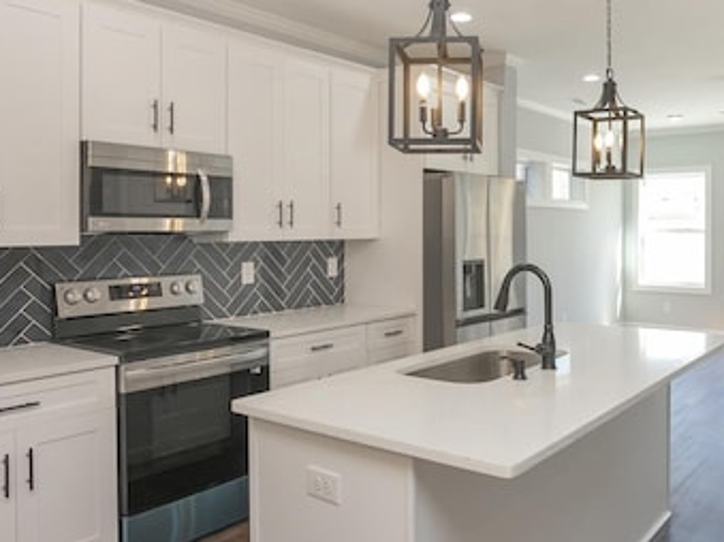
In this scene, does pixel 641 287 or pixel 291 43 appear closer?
pixel 291 43

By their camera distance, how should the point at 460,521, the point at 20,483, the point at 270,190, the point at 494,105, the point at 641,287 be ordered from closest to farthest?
1. the point at 460,521
2. the point at 20,483
3. the point at 270,190
4. the point at 494,105
5. the point at 641,287

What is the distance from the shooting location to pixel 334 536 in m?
1.98

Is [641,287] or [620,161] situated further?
[641,287]

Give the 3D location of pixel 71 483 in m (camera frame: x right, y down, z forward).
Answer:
(-1.10, 0.81, 2.92)

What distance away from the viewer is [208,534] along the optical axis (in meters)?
3.37

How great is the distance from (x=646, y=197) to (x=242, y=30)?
6514 mm

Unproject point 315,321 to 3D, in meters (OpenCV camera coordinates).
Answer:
(-0.24, 0.27, 3.99)

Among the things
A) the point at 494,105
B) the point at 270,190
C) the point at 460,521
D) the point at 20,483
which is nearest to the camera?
the point at 460,521

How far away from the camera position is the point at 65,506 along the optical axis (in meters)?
2.92

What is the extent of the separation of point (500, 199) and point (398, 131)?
0.80 m

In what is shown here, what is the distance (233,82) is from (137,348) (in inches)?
57.5

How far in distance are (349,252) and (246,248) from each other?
811 mm

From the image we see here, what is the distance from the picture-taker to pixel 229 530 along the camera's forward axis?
135 inches

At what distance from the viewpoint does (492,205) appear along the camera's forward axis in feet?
14.5

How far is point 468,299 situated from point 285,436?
7.75 ft

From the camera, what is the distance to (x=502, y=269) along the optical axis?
14.9 feet

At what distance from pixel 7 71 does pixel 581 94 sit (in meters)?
5.03

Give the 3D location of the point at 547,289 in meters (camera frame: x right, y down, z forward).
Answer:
(0.66, 0.06, 2.40)

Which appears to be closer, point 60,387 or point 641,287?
point 60,387

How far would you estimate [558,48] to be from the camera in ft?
15.6

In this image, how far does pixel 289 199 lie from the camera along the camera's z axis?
3.99 metres

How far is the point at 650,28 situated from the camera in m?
4.16
